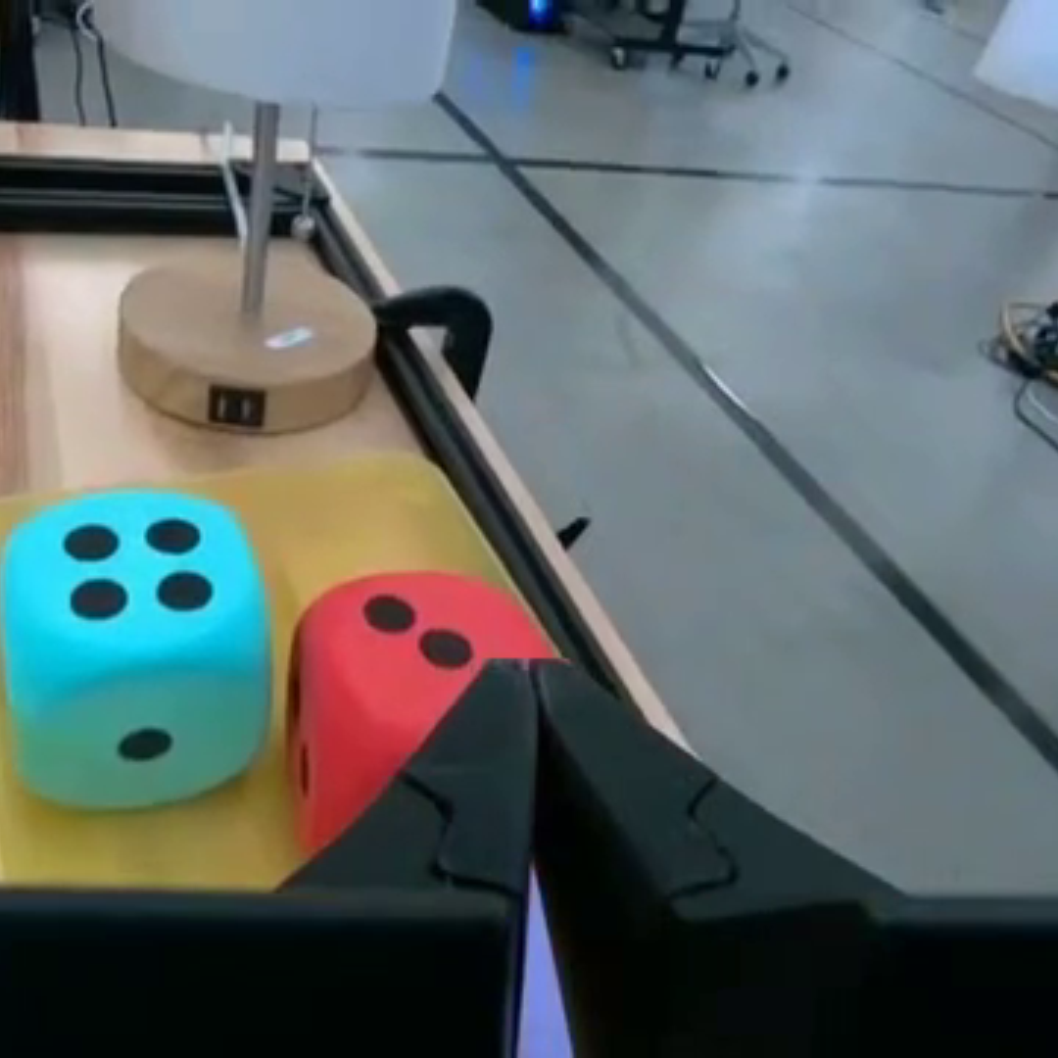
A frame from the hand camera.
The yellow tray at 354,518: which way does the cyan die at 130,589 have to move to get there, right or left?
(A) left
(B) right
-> B
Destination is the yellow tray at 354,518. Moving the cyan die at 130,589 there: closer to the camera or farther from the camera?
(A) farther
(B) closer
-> A
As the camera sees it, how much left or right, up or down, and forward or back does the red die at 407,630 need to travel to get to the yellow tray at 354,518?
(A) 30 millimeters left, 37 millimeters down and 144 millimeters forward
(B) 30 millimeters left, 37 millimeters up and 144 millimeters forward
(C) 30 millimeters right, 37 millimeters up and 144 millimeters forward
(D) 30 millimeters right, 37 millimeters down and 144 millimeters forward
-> B
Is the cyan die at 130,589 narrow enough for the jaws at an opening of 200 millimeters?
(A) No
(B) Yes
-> B
